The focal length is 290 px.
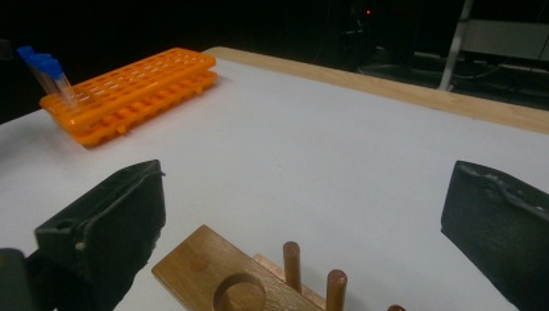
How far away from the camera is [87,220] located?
5.7 centimetres

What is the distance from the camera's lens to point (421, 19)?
1.462 metres

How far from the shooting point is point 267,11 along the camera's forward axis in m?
1.560

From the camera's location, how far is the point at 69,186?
1.072 ft

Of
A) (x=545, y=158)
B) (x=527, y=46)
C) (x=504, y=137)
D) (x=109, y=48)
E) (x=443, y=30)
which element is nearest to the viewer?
(x=545, y=158)

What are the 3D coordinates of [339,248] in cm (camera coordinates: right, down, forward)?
(5.3, 7.6, 23.4)

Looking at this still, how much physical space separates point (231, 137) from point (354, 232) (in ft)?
0.658

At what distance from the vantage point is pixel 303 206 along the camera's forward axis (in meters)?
0.273

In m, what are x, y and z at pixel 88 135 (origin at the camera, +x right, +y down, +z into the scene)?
(-0.242, -0.027, 0.370)

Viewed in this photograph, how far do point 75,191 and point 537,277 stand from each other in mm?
380

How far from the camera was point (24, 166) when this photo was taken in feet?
1.198

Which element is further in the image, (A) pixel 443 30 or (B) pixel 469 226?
(A) pixel 443 30

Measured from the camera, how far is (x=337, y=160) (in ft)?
1.049

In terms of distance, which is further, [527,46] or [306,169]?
[527,46]

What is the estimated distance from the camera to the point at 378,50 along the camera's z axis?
2.137 m

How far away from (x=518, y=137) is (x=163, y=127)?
1.445 ft

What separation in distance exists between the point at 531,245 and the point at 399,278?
167mm

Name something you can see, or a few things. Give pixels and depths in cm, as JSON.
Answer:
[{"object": "peg stand", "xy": [212, 274], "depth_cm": 13.5}]
